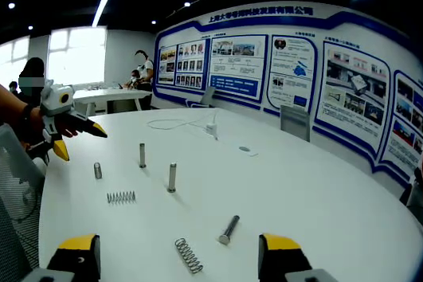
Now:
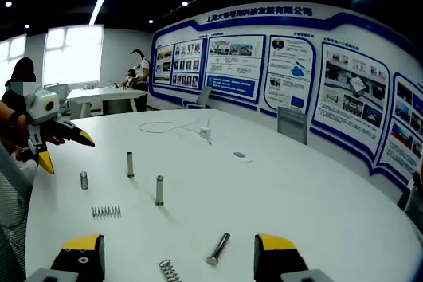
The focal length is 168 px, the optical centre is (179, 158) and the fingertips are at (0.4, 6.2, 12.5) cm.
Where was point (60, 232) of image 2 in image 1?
[75, 218]
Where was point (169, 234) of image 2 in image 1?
[182, 217]
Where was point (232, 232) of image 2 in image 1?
[240, 215]
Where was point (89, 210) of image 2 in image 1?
[104, 197]
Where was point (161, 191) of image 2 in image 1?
[173, 178]
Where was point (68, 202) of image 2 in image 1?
[82, 191]
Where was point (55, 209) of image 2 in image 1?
[69, 197]
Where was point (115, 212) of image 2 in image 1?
[130, 197]
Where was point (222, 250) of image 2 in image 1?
[233, 230]
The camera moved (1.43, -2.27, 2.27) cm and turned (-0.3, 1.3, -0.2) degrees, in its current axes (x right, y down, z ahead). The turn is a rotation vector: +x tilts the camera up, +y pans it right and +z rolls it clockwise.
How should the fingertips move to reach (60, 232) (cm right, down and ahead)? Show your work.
Match in image 1: (75, 218)
Lens distortion: too large to triangulate
Estimated depth: about 19.9 cm
Right of the camera: about -19.0 cm
Down from the camera: about 11.9 cm
Offset = (right, down, depth) - fingertips = (-19.0, 11.9, 19.9) - (0.4, 6.2, 12.5) = (-19.4, 5.7, 7.4) cm
If I closed now, would that point be between the fingertips? no
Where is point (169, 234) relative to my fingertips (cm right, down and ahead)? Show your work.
Match in image 1: (182, 217)
Lens distortion: too large to triangulate
Estimated depth: about 23.8 cm
Right of the camera: about -1.6 cm
Down from the camera: about 11.7 cm
Offset = (right, down, depth) - fingertips = (-1.6, 11.7, 23.8) - (0.4, 6.2, 12.5) = (-2.0, 5.5, 11.3) cm
If I closed now, would that point be between the fingertips? no
